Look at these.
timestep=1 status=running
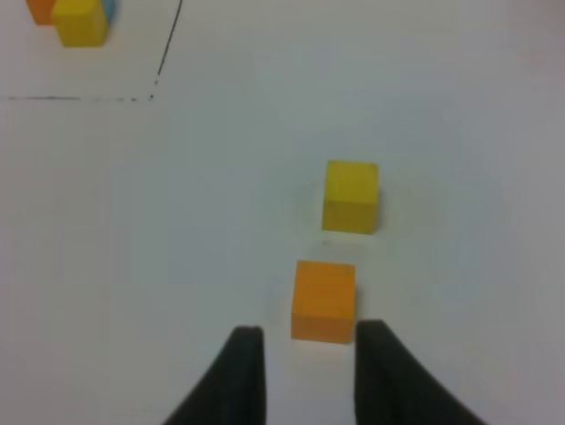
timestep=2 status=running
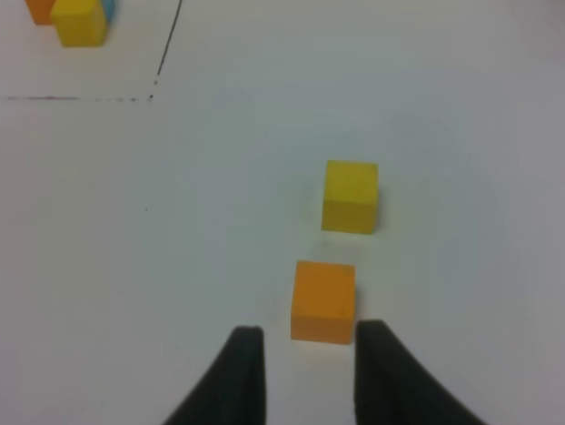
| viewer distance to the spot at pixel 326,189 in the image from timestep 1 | 0.417 m |
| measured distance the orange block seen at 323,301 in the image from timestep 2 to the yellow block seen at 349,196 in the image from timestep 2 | 0.090 m |
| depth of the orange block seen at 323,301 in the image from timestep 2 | 0.362 m |
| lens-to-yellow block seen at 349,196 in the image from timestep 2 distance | 0.413 m |
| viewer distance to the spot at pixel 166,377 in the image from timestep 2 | 0.368 m |
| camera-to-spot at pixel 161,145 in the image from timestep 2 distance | 0.504 m |
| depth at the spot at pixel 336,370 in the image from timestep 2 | 0.370 m |
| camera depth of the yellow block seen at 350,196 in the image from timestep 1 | 0.413 m |
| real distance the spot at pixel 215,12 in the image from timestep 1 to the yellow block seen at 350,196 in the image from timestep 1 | 0.334 m |
